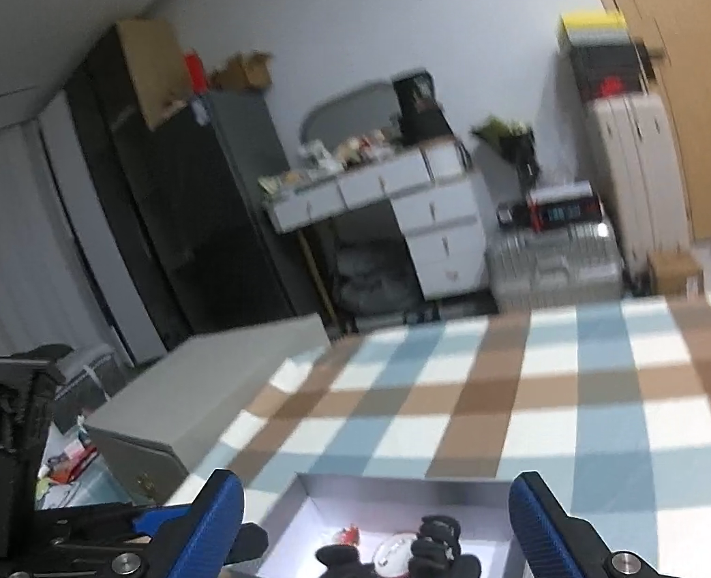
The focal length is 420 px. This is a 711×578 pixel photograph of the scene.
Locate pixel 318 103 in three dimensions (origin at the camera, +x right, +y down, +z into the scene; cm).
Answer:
(-21.0, -103.7, 216.9)

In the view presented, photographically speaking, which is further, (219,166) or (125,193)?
(125,193)

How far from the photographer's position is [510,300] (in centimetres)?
139.8

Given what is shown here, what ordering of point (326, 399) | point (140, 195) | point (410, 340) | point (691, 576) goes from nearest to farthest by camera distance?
point (691, 576), point (326, 399), point (410, 340), point (140, 195)

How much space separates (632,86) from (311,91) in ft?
5.27

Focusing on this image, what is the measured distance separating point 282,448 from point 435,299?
4.845 feet

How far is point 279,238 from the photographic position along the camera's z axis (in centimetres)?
213.2

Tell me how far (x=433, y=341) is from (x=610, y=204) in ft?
4.24

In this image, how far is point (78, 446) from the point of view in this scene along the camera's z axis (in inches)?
35.19

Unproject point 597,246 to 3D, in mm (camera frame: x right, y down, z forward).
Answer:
(781, -169, 1213)

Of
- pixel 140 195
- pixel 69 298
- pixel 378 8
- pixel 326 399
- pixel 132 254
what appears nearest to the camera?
pixel 326 399

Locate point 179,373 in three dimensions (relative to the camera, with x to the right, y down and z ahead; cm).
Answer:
(-33.1, 14.8, 72.7)

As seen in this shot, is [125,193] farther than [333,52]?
Yes

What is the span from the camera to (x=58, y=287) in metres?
2.91

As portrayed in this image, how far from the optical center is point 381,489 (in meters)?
0.26

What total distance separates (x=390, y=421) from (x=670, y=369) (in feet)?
0.99

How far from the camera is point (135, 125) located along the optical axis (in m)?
2.21

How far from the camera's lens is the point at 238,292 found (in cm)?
225.3

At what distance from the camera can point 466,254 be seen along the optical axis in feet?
5.55

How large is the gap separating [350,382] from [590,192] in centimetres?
108.6

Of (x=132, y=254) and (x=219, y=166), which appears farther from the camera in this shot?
(x=132, y=254)

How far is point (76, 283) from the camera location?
3004mm

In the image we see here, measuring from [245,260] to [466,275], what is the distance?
1.12 metres
